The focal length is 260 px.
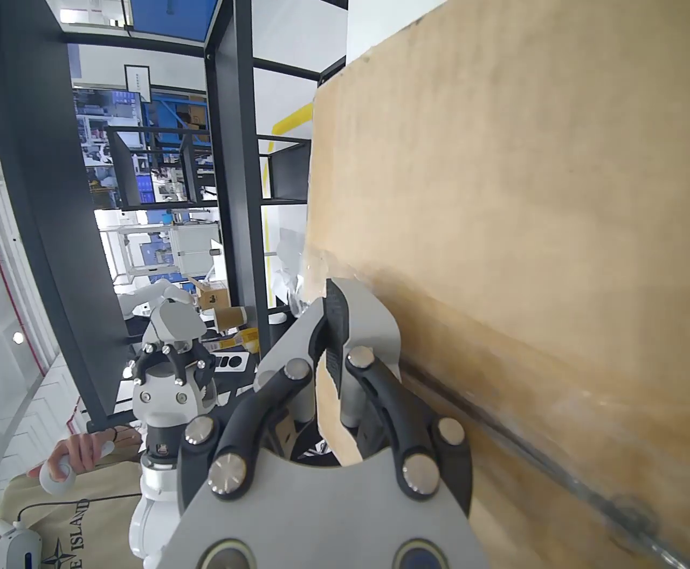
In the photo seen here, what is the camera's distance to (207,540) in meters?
0.05

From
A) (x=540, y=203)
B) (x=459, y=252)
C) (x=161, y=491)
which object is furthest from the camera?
(x=161, y=491)

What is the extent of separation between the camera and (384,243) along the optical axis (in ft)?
0.35

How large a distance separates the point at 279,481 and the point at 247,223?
0.49 meters

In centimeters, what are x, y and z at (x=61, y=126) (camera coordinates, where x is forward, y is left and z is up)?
(42.5, 49.1, 29.0)

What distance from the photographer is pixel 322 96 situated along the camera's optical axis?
5.47 inches

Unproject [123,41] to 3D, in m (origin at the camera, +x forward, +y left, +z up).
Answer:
(0.541, 0.492, 0.576)

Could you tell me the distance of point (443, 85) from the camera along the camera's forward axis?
0.258 feet

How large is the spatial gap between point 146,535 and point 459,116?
0.40 meters

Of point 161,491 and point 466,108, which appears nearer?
point 466,108

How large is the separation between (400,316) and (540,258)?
0.05 metres

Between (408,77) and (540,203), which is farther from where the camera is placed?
(408,77)

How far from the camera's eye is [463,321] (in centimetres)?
8.1

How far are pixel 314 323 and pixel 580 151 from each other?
95mm

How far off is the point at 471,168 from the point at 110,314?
736mm

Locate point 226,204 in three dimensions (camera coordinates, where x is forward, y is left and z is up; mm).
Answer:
(677, 285, 211)

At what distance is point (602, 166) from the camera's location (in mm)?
48

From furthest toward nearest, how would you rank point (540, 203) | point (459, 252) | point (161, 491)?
point (161, 491), point (459, 252), point (540, 203)

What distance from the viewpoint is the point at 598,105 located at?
4.7 cm

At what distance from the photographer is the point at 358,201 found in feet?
0.39

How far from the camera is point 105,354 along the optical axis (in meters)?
0.50

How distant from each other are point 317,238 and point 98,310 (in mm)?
579
